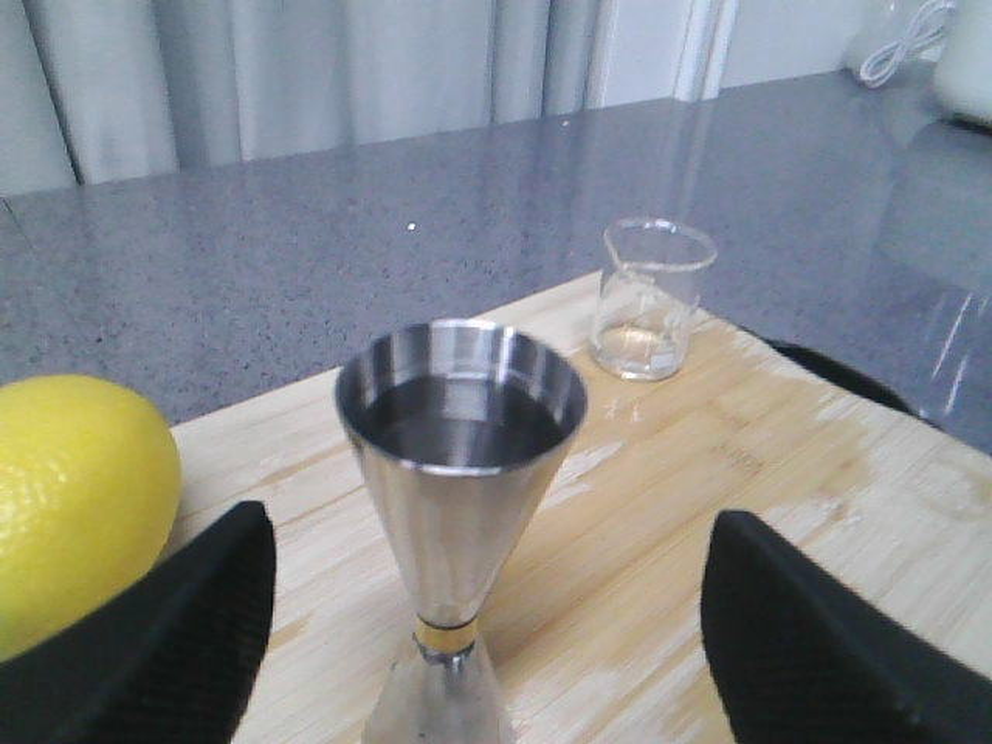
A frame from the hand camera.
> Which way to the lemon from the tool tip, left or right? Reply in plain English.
Horizontally, the lemon is offset from the gripper to the left.
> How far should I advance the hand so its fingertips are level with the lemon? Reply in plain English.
In the gripper's forward direction, the gap from the tips to the lemon measures 7.7cm.
